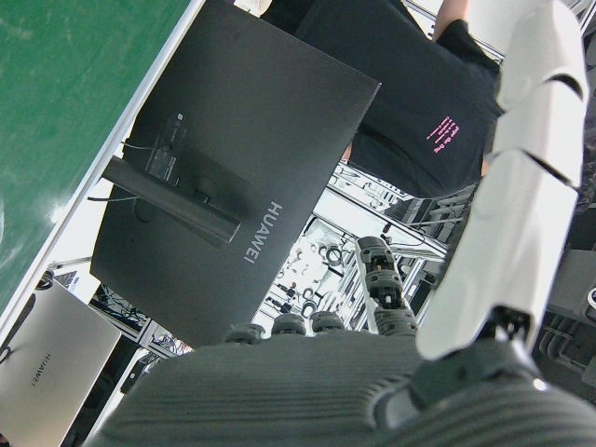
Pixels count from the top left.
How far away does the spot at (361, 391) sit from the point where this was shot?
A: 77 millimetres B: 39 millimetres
A
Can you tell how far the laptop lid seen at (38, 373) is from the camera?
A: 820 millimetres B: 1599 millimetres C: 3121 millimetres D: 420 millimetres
A
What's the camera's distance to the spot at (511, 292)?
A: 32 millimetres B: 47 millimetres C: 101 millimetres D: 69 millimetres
D
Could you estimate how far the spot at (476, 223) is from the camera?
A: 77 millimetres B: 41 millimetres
A
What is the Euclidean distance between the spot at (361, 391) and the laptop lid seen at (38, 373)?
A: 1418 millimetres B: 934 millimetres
B
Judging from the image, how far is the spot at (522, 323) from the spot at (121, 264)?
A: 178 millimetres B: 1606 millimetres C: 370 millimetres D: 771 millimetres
D
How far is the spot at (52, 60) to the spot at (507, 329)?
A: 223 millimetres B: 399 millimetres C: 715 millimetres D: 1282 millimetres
A
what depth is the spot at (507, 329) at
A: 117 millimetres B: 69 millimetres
B
